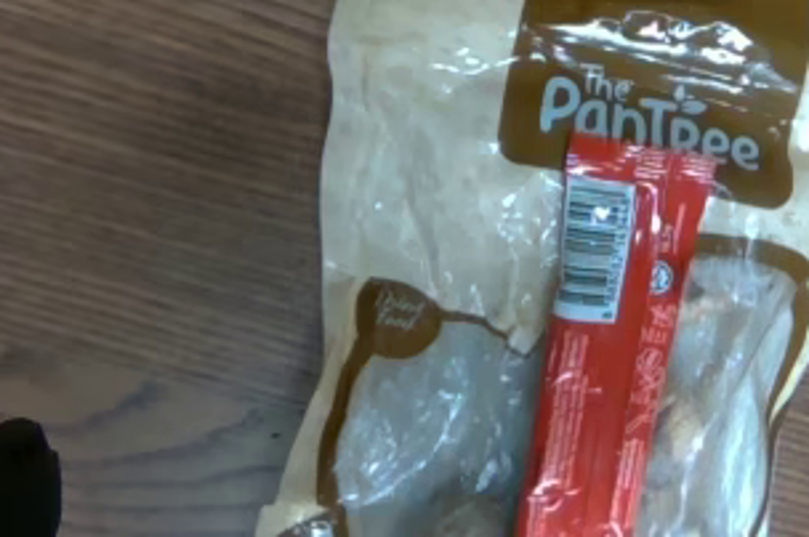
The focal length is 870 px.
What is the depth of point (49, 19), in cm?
22.0
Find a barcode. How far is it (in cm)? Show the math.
Location: (600, 200)
Edge pixels: (588, 319), (601, 181)
Size in pixels = √((601 − 588)² + (319 − 181)²) = 139 px
Actual size ≈ 3.2 cm
Distance from the camera = focal length × actual size ÷ size in pixels = 870 × 3.2 ÷ 139 = 20.0 cm
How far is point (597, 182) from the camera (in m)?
0.196
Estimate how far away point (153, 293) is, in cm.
23.5
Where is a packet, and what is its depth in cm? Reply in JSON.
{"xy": [536, 22], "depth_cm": 20.3}
